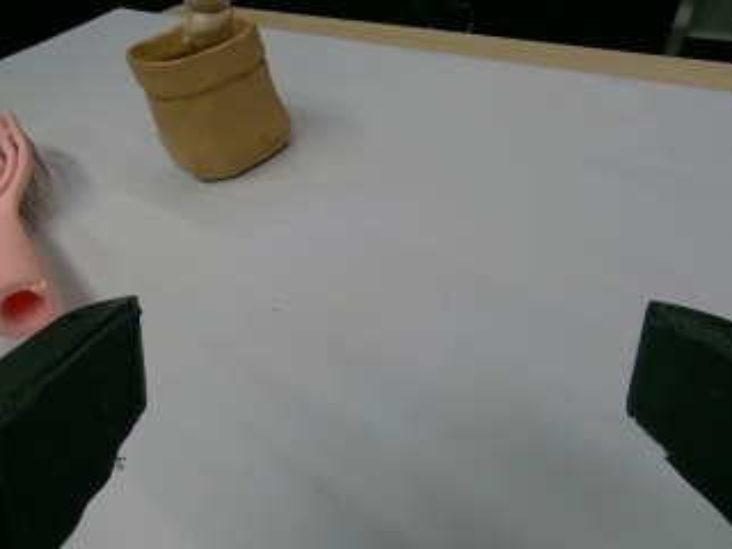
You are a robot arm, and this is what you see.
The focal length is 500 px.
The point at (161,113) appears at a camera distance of 28 cm.
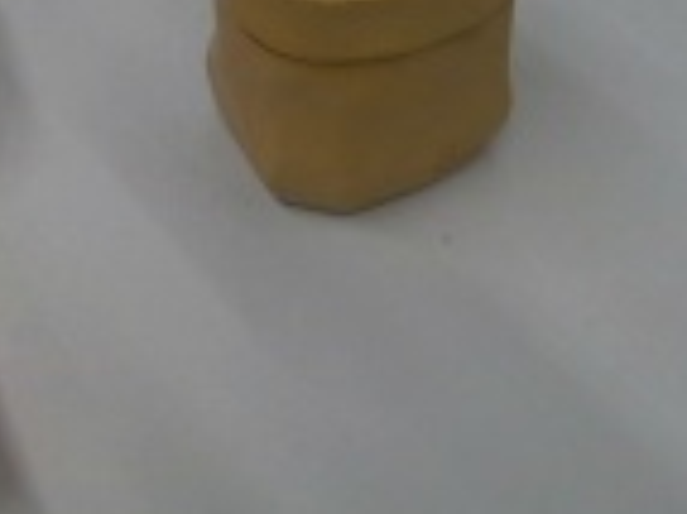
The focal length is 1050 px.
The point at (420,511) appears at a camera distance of 25 cm.
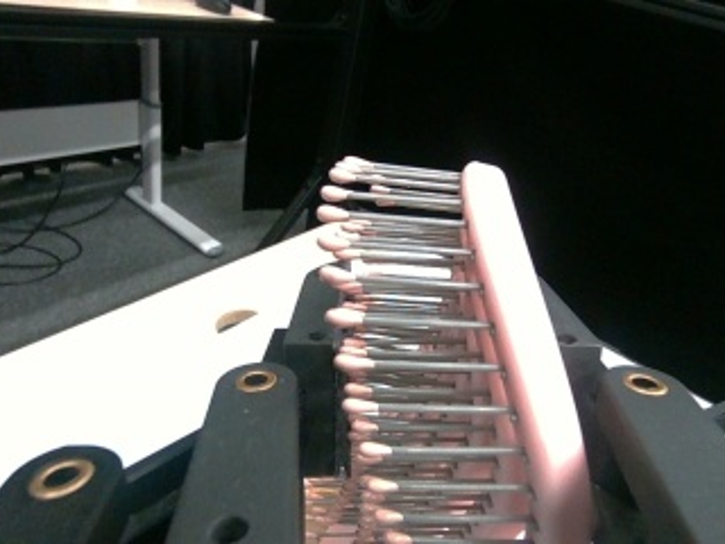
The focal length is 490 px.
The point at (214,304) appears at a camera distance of 47 cm.
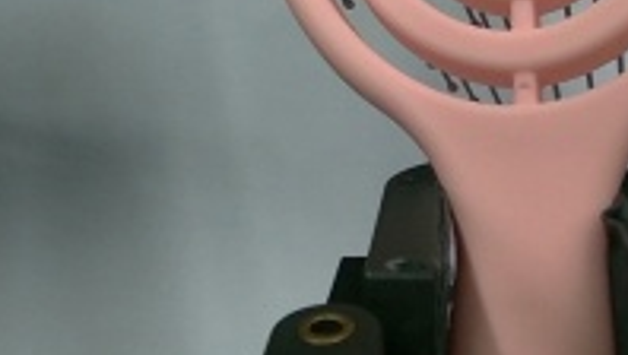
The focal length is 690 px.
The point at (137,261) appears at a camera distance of 33 cm.
